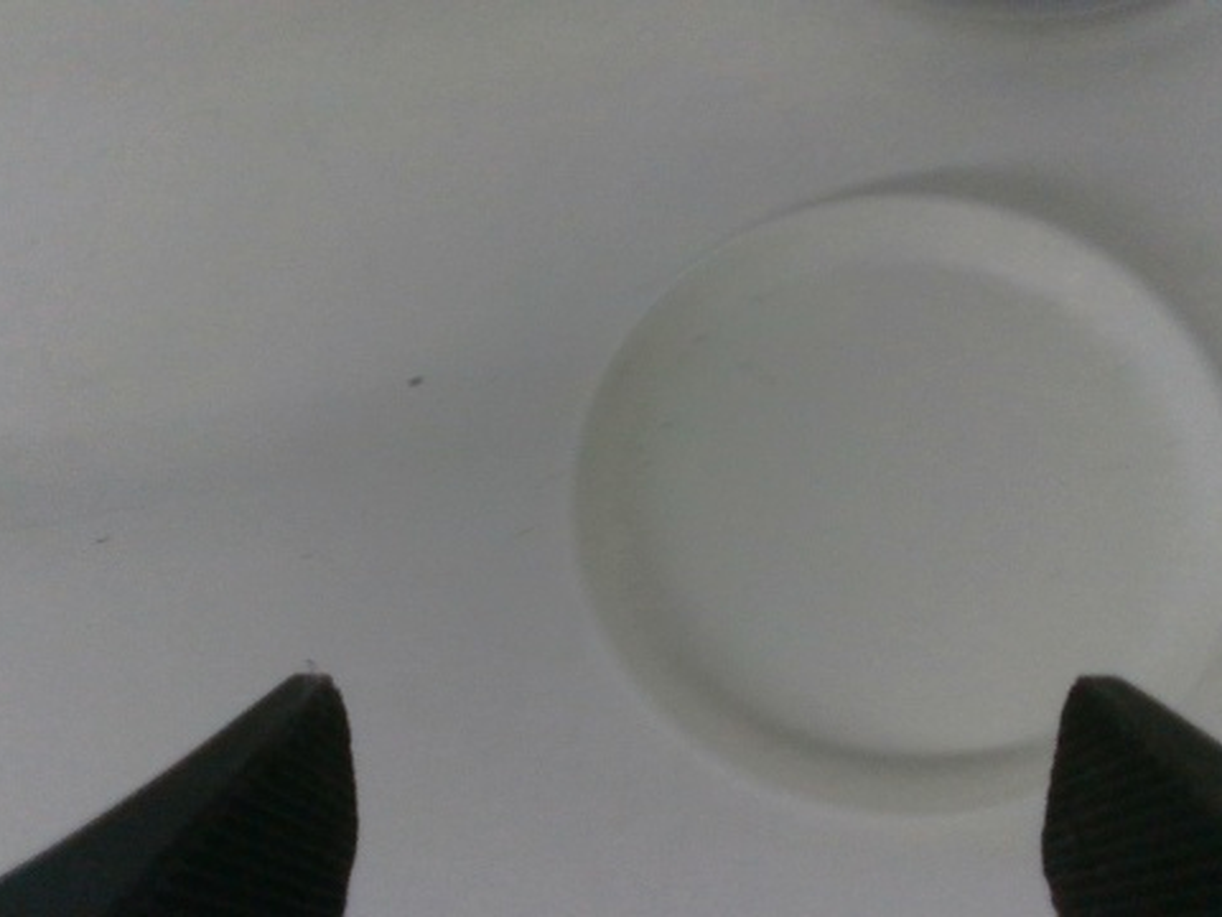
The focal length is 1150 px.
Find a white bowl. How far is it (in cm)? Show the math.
Location: (912, 497)
Edge pixels: (645, 688), (1173, 310)
Size in pixels = sqrt((1173 - 645)^2 + (688 - 310)^2) = 649 px
Physical size ≈ 18.7 cm
Distance = focal length * physical size / size in pixels = 1150 * 18.7 / 649 = 33.1 cm
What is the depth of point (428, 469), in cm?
37.8
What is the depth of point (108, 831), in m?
0.085
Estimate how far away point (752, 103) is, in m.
0.393
